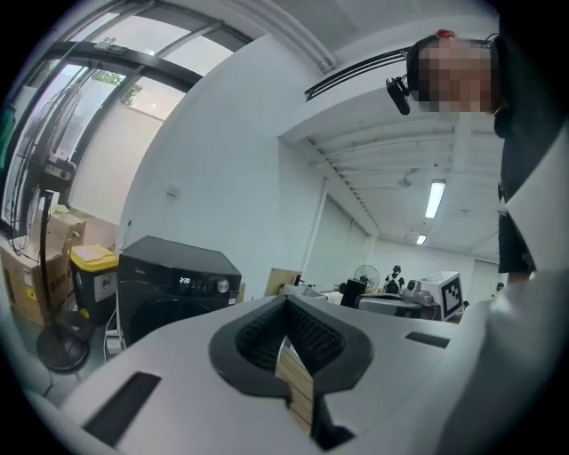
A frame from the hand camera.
What distance is the machine at pixel column 173, row 289 from the camera at?
Options: 206 centimetres | 47 centimetres | 99 centimetres
47 centimetres

Report the depth value at the surface at column 390, row 171.
Options: 177 centimetres | 318 centimetres | 99 centimetres | 570 centimetres
177 centimetres

I need the actual distance from the machine at pixel column 173, row 289 to the surface at column 252, row 187, not the on-screen one.
Options: 127 centimetres | 196 centimetres
127 centimetres

Please compute the straight-line distance between the surface at column 390, row 171 and the surface at column 247, row 195.
Options: 874 centimetres | 557 centimetres | 354 centimetres | 225 centimetres
225 centimetres

What depth does the camera see the surface at column 397, row 154 at?
Options: 85 centimetres | 139 centimetres
139 centimetres

I want to know how far the surface at column 252, row 187 is from the camera.
Options: 30 centimetres | 87 centimetres | 148 centimetres | 51 centimetres
148 centimetres

